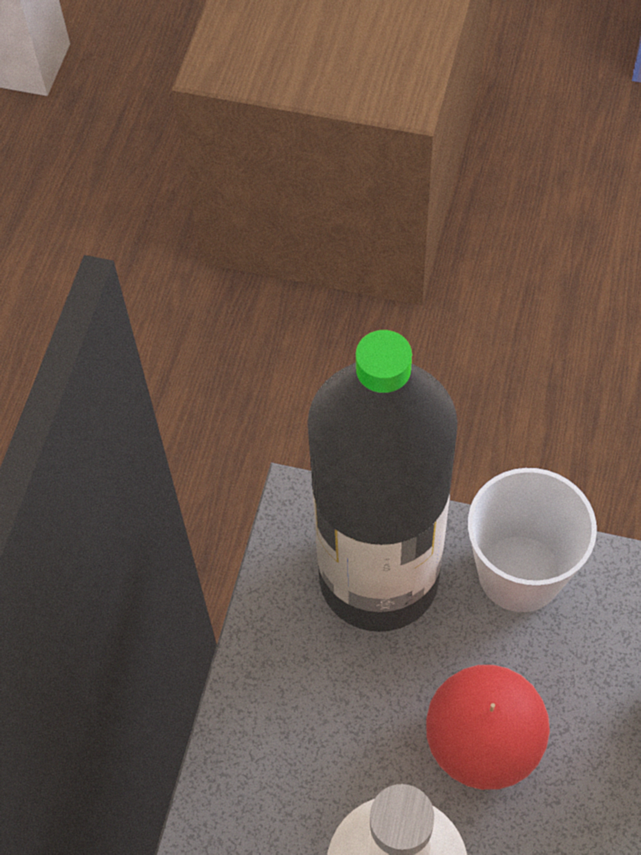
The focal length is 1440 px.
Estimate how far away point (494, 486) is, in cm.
99.0
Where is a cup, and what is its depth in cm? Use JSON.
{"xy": [529, 537], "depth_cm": 105.2}
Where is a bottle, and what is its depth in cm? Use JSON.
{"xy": [381, 484], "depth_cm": 81.9}
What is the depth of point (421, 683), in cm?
100.7
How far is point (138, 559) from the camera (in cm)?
113.7
